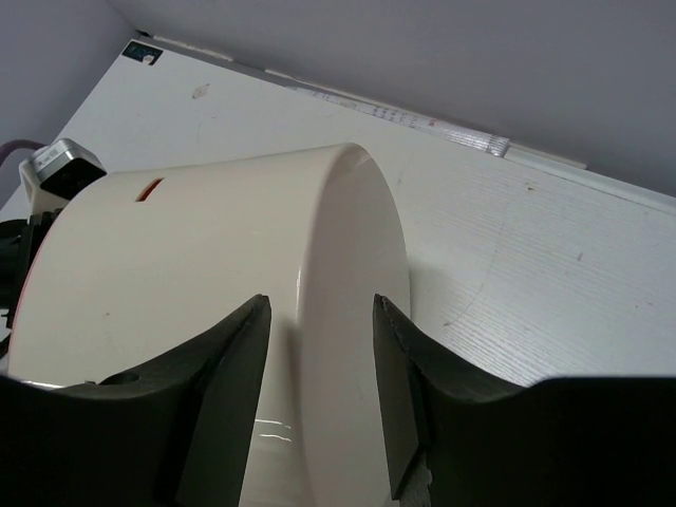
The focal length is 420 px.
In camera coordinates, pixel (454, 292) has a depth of 393 mm.
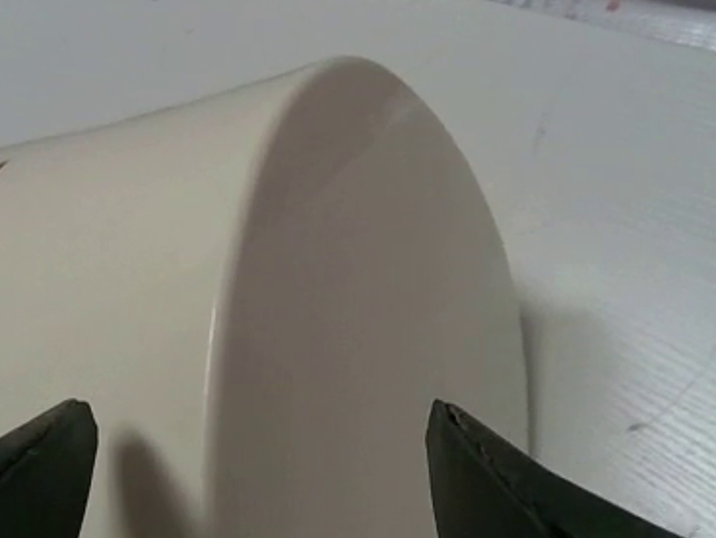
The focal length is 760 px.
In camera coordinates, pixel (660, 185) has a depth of 383 mm.
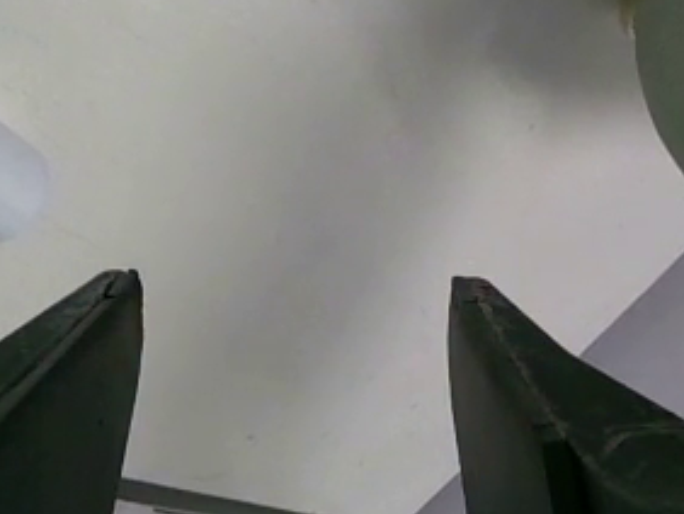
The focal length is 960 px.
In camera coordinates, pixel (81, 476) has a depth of 115 mm.
